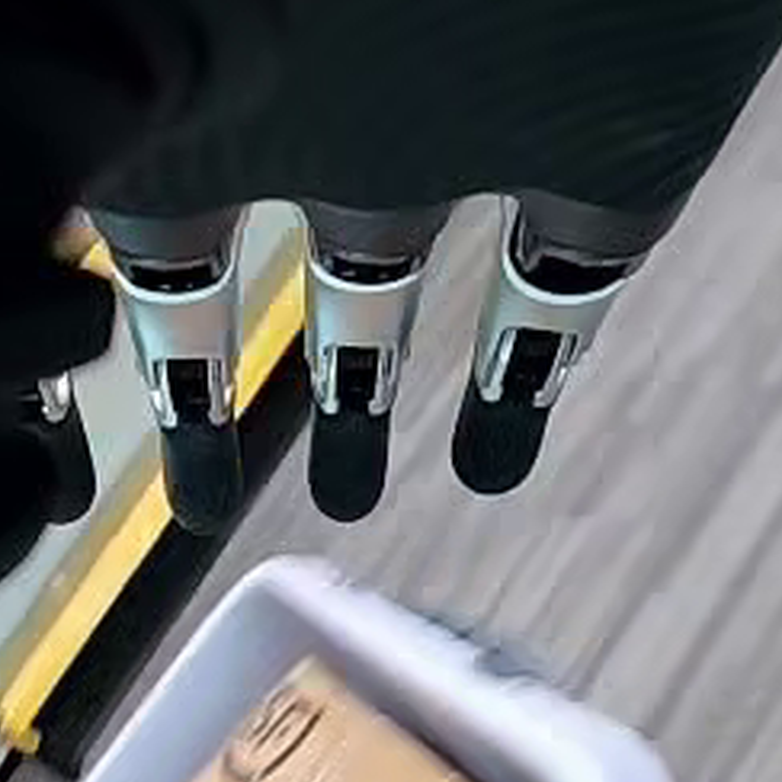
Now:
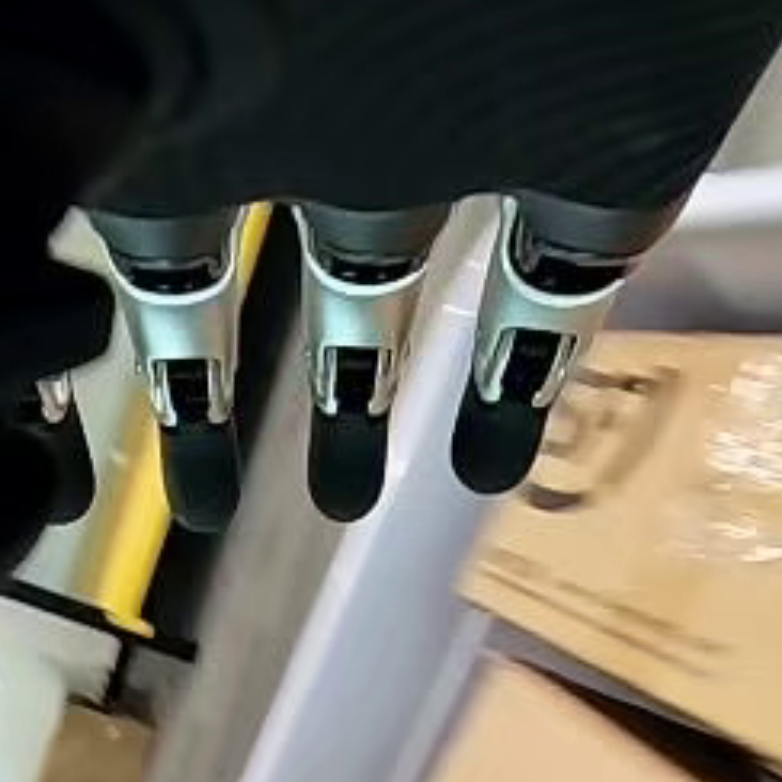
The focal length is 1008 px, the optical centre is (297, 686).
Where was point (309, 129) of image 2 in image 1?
on the gripper
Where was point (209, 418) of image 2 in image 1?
on the gripper
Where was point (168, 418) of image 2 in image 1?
on the gripper
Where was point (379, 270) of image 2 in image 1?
on the gripper
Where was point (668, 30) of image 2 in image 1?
on the gripper
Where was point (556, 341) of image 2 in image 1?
on the gripper
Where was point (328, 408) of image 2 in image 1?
on the gripper
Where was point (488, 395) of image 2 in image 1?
on the gripper
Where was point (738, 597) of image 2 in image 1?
out of view
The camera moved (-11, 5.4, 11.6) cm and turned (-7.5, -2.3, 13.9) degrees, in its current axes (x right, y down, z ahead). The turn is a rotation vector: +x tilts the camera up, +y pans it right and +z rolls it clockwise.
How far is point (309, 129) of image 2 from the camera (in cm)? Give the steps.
In image 1: it moves with the camera, so can't triangulate
Depth ~ 7.5 cm
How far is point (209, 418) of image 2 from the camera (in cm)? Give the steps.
In image 1: it moves with the camera, so can't triangulate
Depth ~ 16.3 cm
